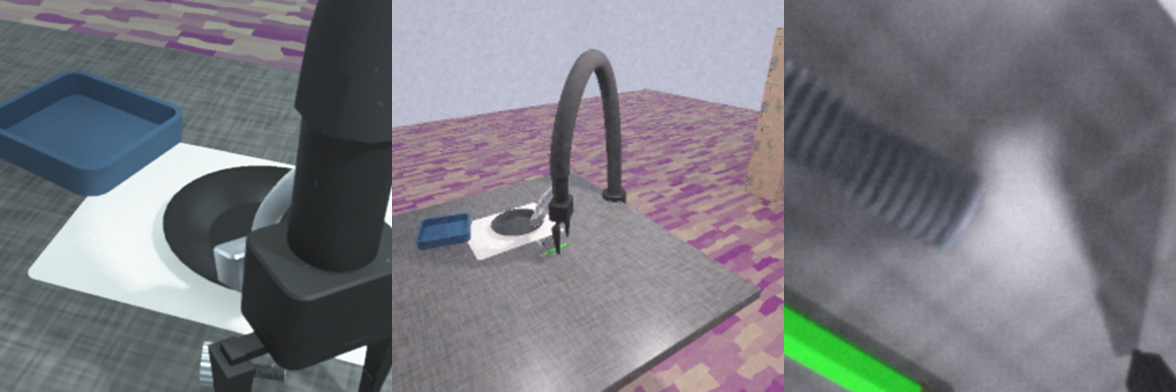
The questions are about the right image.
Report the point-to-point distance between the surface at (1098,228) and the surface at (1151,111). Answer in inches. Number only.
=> 0.8
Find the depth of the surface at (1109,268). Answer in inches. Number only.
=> 3.4
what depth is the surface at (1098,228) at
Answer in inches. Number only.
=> 3.2
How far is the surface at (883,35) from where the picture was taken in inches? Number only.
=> 2.6
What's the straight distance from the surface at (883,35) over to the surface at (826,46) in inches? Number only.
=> 0.3
